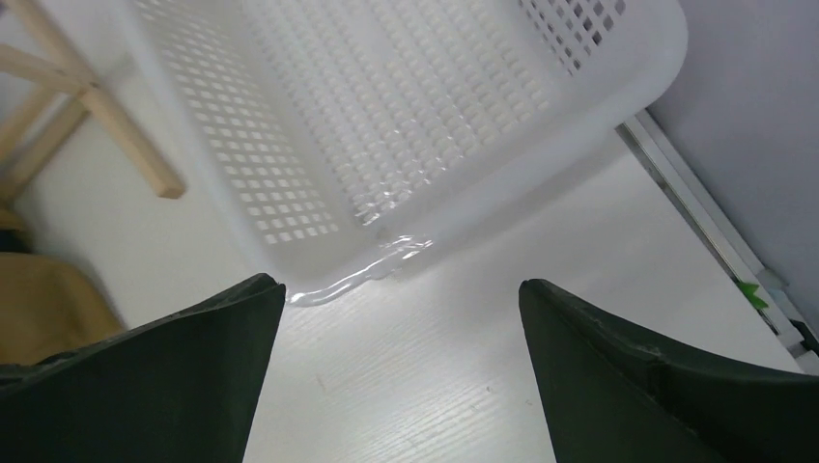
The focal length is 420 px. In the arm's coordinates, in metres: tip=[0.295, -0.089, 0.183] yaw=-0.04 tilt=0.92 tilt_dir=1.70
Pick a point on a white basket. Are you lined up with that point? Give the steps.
White basket: pixel (377, 115)
Spot straight below the gripper: (451, 261)
Gap right in the picture ≈ -0.063 m
Gap up in the picture ≈ 0.120 m
Picture right, in the arm's axes = (cos(yaw), sin(yaw)) = (cos(-0.04), sin(-0.04)) = (0.999, -0.040)
Picture up, in the arm's axes = (-sin(yaw), cos(yaw)) = (0.040, 0.999)
Move = gap right * picture right + gap up * picture up = -0.063 * (0.999, -0.040) + 0.120 * (0.040, 0.999) = (-0.058, 0.122) m
New position = tip + move = (0.295, -0.089) + (-0.058, 0.122) = (0.237, 0.033) m
Length of the move = sqrt((-0.058)^2 + 0.122^2) = 0.135 m
Lined up (within 0.02 m)? 0.135 >= 0.02, so no
